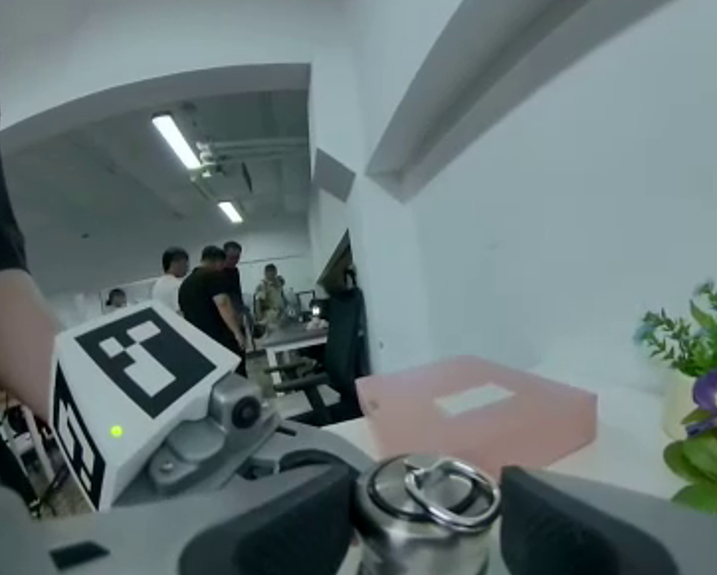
How far off is the point at (640, 282) from whoever took this picture? -> about 1.1 ft
Where in the image do you see a steel lid, and how far from the camera (in feet)? -> (428, 532), 0.2 ft
